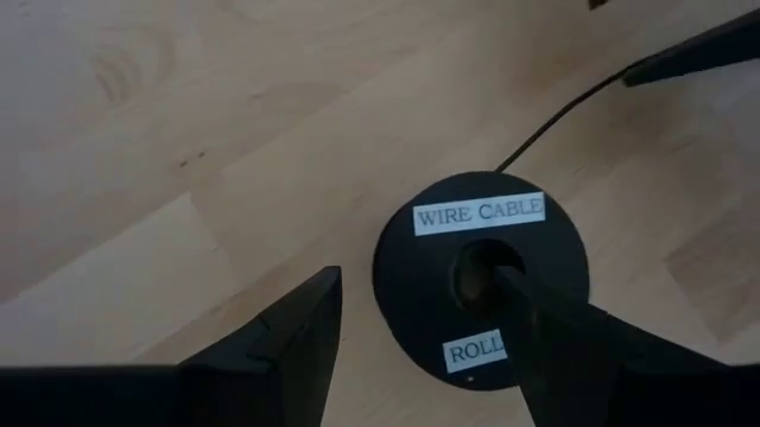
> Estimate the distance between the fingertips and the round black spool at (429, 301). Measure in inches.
Approximately 0.4 inches
